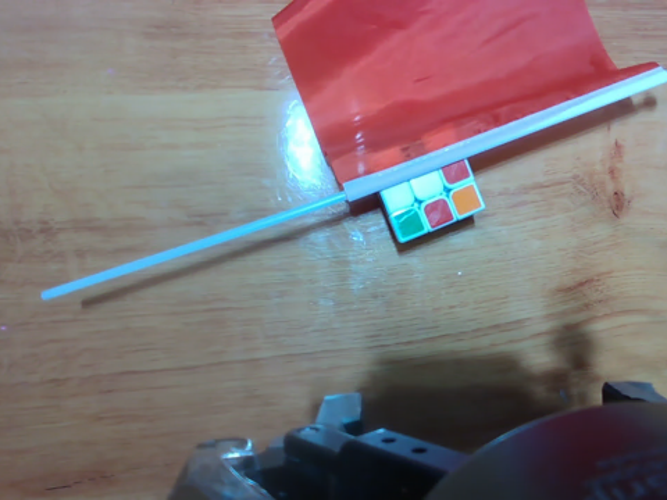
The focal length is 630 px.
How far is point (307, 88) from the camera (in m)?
0.420
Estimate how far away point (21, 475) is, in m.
0.430
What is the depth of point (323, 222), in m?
0.425
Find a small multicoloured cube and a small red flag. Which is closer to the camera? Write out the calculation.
Small multicoloured cube: at (435, 200), depth ≈ 36.9 cm
Small red flag: at (420, 71), depth ≈ 41.7 cm
Depths: 36.9 < 41.7
Answer: small multicoloured cube
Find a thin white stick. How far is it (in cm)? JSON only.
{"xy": [235, 234], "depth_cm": 36.6}
